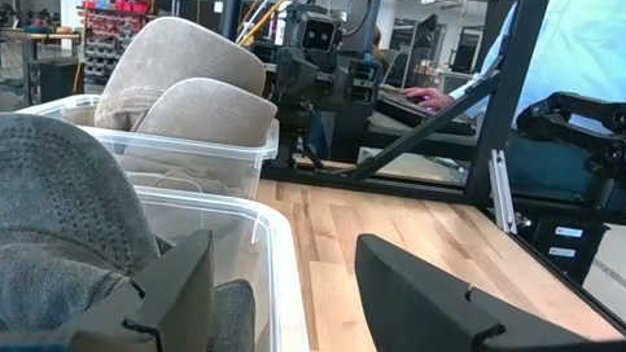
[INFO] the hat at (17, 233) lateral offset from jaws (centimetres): 11.4 to the left
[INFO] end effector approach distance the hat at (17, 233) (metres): 0.067
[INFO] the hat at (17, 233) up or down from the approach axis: down
